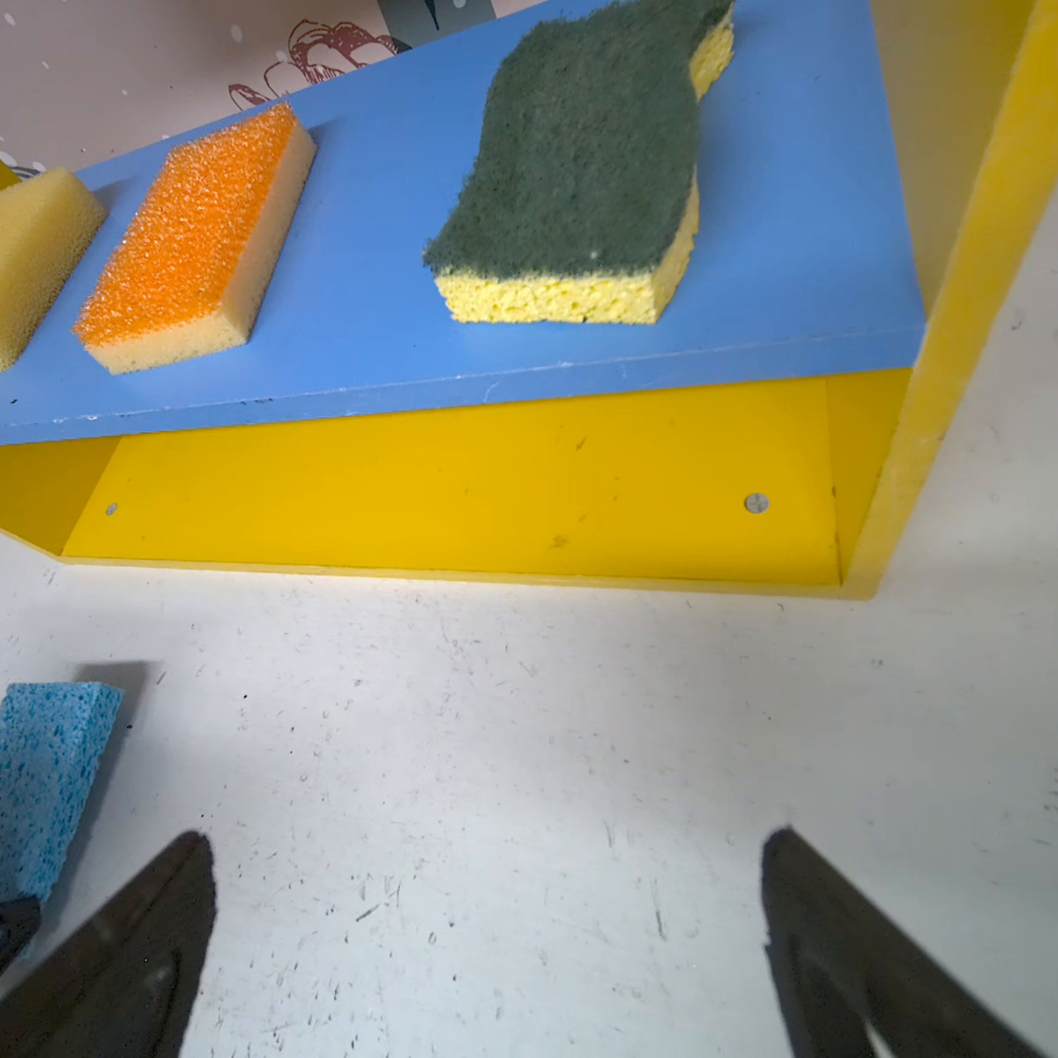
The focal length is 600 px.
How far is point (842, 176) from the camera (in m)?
0.157
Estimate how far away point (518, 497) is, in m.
0.311
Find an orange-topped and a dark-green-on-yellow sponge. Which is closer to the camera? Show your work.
Orange-topped: pixel (175, 302), depth ≈ 21.5 cm
Dark-green-on-yellow sponge: pixel (563, 240), depth ≈ 15.3 cm
Depths: 15.3 < 21.5
Closer to the camera: dark-green-on-yellow sponge
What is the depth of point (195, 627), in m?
0.366
